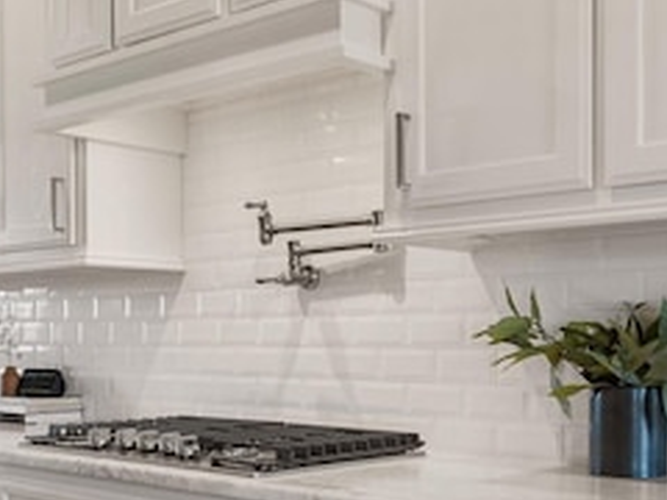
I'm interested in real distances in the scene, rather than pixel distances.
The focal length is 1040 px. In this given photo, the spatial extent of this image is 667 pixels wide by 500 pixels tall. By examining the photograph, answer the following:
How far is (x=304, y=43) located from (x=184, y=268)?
0.99m

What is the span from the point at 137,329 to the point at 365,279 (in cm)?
87

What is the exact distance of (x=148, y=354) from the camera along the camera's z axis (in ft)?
9.96

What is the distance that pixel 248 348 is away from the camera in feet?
9.09

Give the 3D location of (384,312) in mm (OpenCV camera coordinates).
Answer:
(118, 152, 2496)

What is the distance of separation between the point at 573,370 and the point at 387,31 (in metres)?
0.79

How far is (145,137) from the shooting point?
113 inches

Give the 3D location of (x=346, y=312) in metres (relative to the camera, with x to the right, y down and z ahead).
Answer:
(0.03, 0.16, 2.57)

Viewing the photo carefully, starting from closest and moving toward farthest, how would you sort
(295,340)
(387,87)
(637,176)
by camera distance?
1. (637,176)
2. (387,87)
3. (295,340)

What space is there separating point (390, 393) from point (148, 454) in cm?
63

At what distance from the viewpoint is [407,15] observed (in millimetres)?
2132

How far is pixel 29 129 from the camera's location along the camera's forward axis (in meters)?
2.87

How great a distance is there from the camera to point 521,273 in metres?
2.27

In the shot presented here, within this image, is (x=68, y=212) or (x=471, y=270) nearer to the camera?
(x=471, y=270)

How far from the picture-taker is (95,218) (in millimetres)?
2763

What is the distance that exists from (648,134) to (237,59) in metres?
0.89

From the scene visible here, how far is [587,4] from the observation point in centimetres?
188

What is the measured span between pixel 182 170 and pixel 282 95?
1.36 ft

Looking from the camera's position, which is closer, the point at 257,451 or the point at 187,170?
the point at 257,451

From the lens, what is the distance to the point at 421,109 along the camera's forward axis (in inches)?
82.0

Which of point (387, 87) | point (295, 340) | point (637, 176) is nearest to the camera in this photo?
point (637, 176)

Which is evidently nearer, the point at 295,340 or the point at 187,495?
the point at 187,495

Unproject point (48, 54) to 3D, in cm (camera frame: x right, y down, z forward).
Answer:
(-73, -50, 267)
